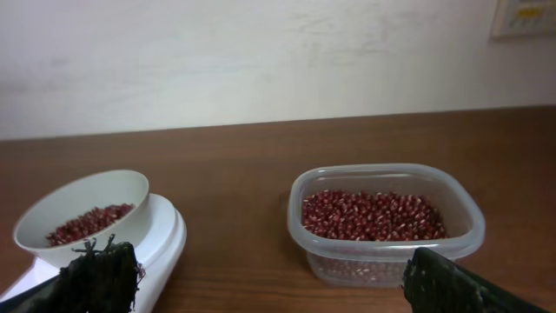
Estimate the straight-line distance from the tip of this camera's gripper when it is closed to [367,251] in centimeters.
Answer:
14.4

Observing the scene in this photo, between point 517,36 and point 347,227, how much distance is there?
520mm

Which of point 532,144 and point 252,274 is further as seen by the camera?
point 532,144

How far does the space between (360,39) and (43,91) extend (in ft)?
2.326

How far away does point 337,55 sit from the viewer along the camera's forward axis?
1.803 ft

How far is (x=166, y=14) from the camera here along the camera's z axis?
1.774 ft

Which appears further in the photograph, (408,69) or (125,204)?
(408,69)

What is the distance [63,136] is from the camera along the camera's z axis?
693 mm

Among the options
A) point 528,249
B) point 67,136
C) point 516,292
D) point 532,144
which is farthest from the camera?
point 67,136

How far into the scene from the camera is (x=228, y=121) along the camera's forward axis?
64.0 centimetres

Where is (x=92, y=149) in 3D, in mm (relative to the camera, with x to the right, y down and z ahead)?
(-397, -15, 607)

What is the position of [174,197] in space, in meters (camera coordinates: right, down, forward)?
(-0.152, 0.063, 0.423)

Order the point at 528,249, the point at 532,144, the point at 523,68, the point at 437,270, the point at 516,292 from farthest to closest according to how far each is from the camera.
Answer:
the point at 523,68, the point at 532,144, the point at 528,249, the point at 516,292, the point at 437,270

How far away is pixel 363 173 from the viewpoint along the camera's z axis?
12.03 inches

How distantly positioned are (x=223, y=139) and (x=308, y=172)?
314 mm

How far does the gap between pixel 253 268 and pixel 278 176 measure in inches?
6.71

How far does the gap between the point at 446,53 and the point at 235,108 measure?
0.430 meters

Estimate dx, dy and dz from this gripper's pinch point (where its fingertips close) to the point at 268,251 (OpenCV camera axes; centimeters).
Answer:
(-0.7, 7.2, 22.1)

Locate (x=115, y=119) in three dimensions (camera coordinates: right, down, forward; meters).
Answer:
(-0.377, -0.086, 0.663)

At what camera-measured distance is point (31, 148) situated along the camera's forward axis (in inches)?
25.57

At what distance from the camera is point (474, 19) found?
0.499 meters

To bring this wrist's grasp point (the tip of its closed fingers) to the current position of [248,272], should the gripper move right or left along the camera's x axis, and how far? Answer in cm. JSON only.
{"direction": "left", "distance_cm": 2.8}

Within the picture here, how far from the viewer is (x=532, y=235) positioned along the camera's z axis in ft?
0.967

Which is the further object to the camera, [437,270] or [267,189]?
[267,189]

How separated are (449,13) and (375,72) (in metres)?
0.154

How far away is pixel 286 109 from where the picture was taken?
0.614 meters

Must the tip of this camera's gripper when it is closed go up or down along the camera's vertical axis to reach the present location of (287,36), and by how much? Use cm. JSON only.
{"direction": "up", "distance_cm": 26.4}
